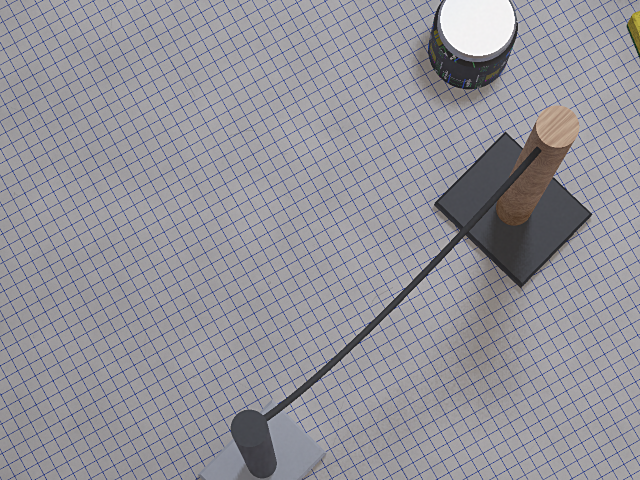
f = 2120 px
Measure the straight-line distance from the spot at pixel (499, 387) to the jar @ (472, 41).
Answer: 29 cm
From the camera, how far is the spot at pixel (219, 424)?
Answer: 176 cm
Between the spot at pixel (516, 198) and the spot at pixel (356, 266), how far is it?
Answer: 18 cm
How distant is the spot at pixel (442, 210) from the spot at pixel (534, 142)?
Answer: 30 cm
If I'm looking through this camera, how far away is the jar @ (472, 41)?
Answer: 170 cm
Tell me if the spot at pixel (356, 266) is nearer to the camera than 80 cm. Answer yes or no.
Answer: no
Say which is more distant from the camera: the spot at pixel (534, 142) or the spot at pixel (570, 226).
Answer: the spot at pixel (570, 226)
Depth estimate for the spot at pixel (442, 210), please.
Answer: 177 cm
